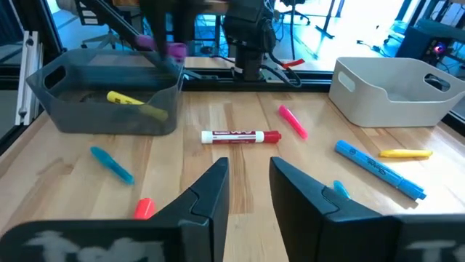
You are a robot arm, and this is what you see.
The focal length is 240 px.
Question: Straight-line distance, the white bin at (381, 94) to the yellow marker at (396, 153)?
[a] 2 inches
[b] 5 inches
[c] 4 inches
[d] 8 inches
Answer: [c] 4 inches

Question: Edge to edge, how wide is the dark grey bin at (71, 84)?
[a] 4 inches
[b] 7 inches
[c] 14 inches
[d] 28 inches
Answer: [b] 7 inches

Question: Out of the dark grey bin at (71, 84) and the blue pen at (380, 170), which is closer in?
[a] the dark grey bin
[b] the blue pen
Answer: [b] the blue pen

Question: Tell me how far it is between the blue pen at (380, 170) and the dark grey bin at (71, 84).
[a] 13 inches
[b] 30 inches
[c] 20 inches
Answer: [c] 20 inches

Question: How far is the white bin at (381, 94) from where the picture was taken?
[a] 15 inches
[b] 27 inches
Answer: [a] 15 inches

